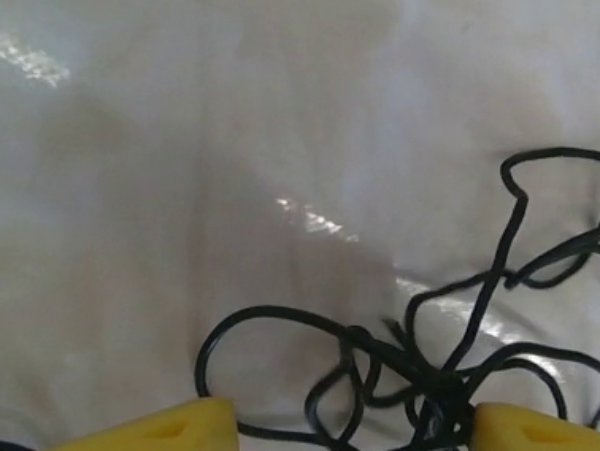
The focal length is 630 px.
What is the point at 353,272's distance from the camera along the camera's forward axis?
4.48 inches

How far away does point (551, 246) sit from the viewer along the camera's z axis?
0.121 meters

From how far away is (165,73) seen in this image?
0.102m

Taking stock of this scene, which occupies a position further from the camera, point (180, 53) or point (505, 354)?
point (505, 354)

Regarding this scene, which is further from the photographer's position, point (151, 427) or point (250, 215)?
point (250, 215)

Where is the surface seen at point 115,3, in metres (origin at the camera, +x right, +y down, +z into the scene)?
(-0.029, -0.035, 0.099)

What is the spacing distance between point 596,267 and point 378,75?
0.199ft

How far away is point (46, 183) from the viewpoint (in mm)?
101

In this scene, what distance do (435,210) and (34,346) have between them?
0.238 feet

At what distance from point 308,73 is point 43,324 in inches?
2.36

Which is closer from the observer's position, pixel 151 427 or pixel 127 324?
pixel 151 427

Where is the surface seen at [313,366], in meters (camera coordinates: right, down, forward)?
(0.003, 0.026, 0.115)

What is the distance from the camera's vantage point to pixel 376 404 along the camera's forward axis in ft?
0.389

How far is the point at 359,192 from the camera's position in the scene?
0.367ft

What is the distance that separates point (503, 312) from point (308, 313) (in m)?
0.040

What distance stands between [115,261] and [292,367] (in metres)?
0.036

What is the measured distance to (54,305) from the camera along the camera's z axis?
105 mm

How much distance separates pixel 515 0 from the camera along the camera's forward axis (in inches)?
4.41

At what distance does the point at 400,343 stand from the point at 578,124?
0.055 meters

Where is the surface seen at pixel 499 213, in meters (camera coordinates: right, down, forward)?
(0.038, -0.002, 0.118)

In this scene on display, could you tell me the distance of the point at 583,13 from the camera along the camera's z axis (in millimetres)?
115
